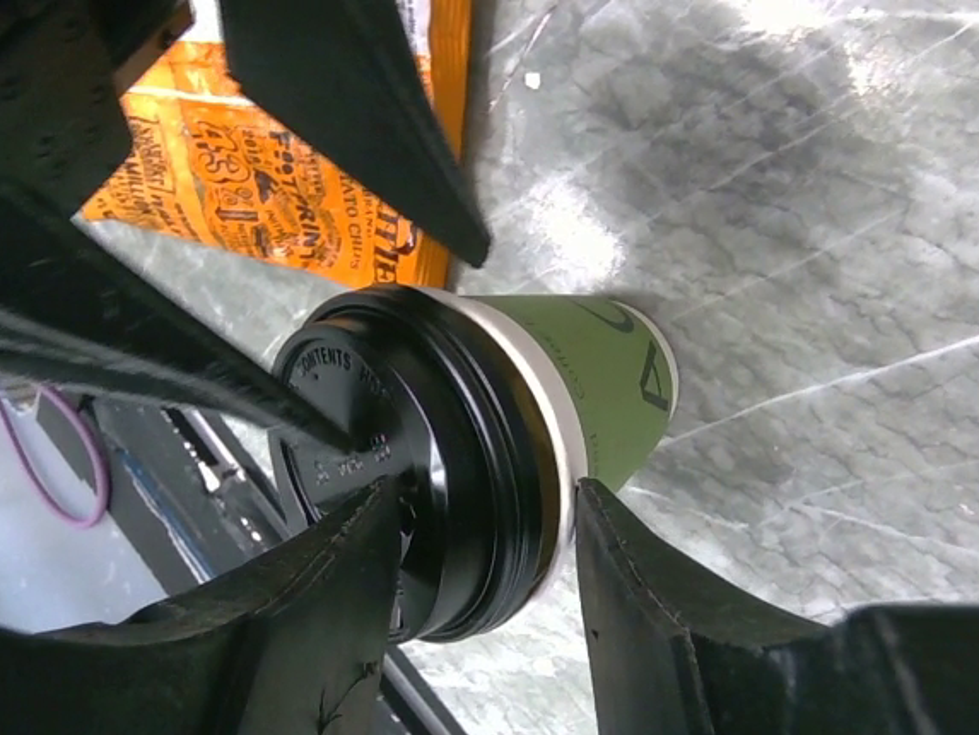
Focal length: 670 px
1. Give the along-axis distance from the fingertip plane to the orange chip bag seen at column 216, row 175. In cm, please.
19
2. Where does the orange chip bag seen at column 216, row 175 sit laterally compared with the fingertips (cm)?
left by 13
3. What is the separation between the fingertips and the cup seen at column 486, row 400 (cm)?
2
